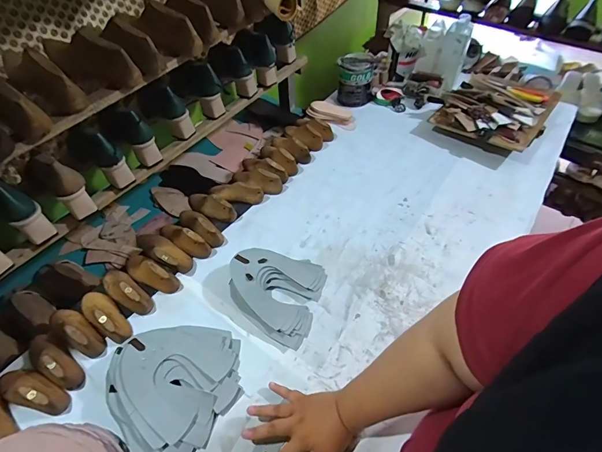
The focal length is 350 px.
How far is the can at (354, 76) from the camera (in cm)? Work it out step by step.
Edges: (356, 52), (356, 106)
Actual span ≈ 17.1 cm
Span in the image = 106 - 52 = 54 px
Depth = focal length · actual span / span in the image = 350 · 17.1 / 54 = 110.8 cm
